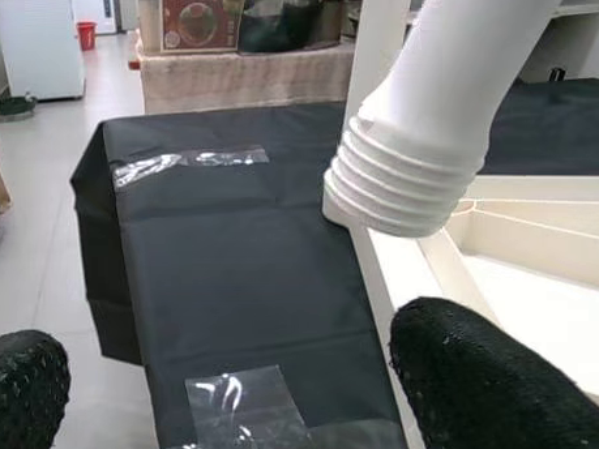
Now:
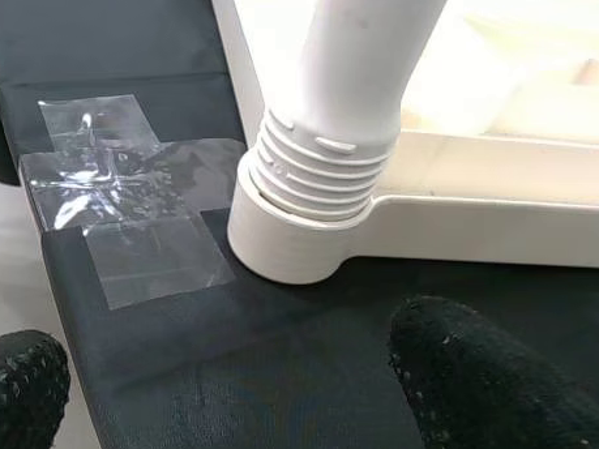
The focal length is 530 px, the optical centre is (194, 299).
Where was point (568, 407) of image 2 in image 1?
on the gripper
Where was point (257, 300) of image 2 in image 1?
out of view
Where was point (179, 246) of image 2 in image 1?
out of view
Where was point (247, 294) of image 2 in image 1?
out of view
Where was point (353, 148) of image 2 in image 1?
out of view
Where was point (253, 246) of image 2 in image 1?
out of view
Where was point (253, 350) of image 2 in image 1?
out of view
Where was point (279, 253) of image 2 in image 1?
out of view
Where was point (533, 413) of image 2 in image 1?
on the gripper
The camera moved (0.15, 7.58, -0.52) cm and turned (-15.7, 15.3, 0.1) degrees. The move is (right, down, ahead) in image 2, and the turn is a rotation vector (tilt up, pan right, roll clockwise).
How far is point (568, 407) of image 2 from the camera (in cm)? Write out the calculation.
Match in image 1: it moves with the camera, so can't triangulate
Depth by eye ≈ 6.4 cm
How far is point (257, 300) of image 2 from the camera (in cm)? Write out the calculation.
Match in image 1: out of view, so can't triangulate
Depth by eye ≈ 23.3 cm
